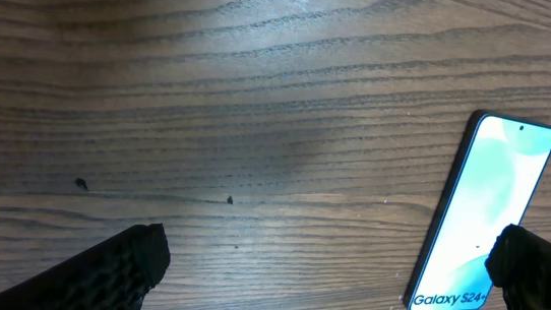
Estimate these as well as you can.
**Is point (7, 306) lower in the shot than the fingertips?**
Yes.

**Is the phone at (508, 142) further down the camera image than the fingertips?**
No.

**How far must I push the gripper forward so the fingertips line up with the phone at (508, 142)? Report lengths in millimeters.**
121 mm ahead.

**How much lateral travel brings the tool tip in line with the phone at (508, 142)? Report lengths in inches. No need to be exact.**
From here, 5 in to the right.

